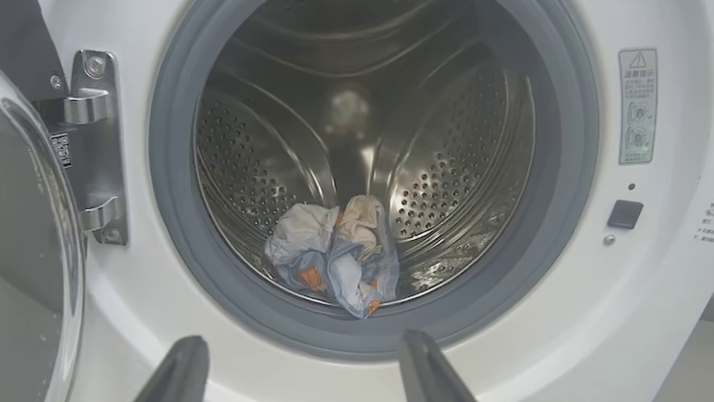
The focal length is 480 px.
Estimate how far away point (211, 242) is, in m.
0.390
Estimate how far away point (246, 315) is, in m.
0.412
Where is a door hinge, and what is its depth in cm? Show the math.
Position in the image: (95, 147)
Edge pixels: (77, 52), (90, 232)
Apparent span = √((90 - 77)² + (232 - 52)²) = 180 px
Actual span ≈ 12.0 cm
Distance from the camera = focal length × actual span / apparent span = 480 × 12.0 / 180 = 32.0 cm
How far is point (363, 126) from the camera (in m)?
0.646
